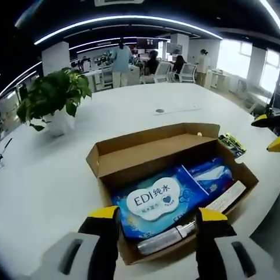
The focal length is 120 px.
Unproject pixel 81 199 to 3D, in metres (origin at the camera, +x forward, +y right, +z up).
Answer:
(0.258, -0.151, -0.141)

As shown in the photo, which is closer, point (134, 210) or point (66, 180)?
point (134, 210)

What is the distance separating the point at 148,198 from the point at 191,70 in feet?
10.453

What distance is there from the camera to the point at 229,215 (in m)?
0.184

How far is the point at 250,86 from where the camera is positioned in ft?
8.379

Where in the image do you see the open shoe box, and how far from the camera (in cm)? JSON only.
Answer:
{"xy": [153, 148], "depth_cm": 30.6}

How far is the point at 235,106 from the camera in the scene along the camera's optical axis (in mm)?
701

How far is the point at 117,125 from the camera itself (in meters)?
0.500

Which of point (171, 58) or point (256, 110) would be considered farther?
point (171, 58)

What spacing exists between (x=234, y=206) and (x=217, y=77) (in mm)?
4769

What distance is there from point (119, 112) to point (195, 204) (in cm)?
52.3

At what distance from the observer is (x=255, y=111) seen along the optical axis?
1472 mm

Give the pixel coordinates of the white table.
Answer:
[48, 175]

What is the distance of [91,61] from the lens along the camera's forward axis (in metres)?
4.188

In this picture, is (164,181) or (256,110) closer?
(164,181)

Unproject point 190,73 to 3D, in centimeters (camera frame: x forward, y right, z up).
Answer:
(255.5, 117.6, 170.6)

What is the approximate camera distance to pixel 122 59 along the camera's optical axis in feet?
7.307

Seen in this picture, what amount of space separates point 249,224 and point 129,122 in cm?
54.6

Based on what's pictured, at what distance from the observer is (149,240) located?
157 millimetres
